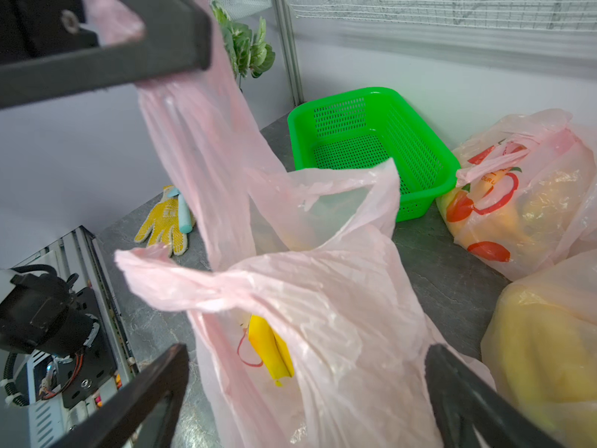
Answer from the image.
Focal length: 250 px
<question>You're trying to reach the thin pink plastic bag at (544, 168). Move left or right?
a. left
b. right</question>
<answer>b</answer>
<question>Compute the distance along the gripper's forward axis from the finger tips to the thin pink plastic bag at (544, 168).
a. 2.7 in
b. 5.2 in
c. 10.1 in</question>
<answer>c</answer>
